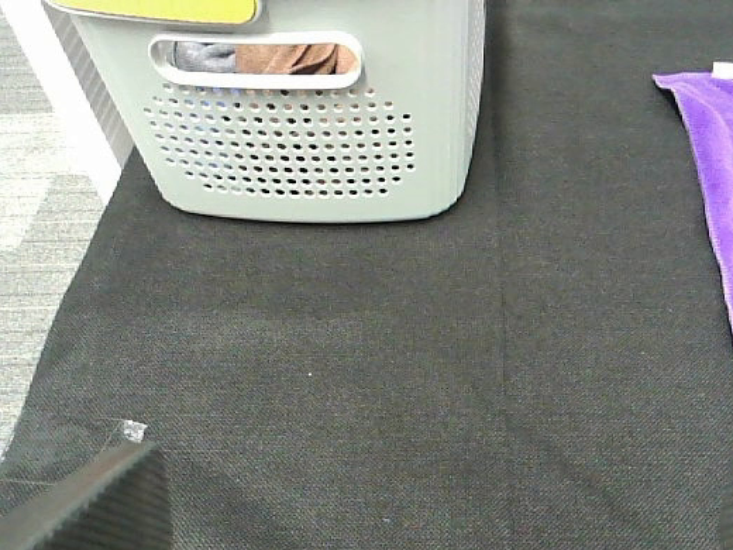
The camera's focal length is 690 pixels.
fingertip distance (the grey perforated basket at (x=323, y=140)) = 0.35m
